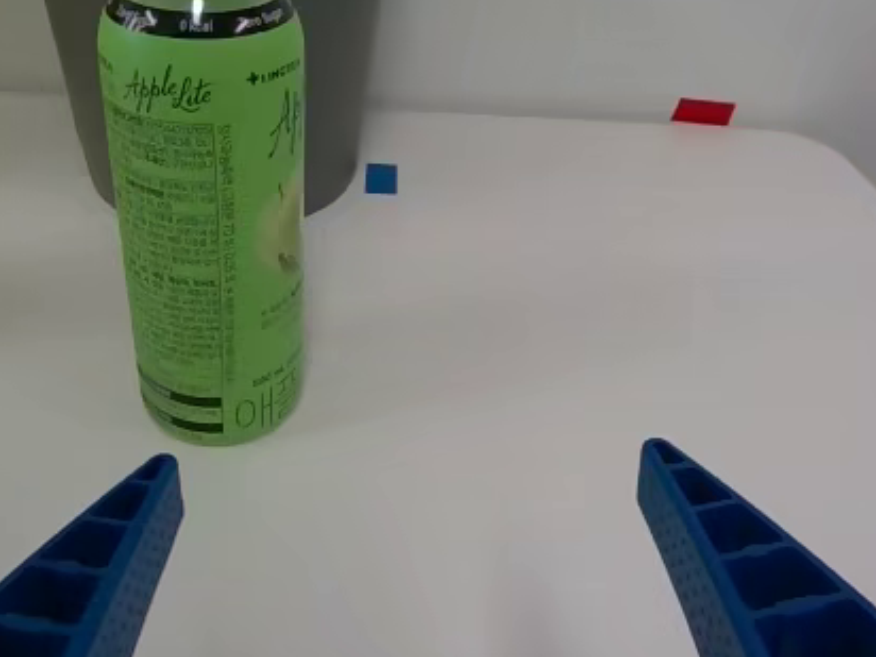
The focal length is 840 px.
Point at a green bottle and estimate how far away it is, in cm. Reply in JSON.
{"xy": [203, 79], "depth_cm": 23.6}
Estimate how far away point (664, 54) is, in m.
0.594
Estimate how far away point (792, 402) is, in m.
0.367
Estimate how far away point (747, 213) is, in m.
0.512
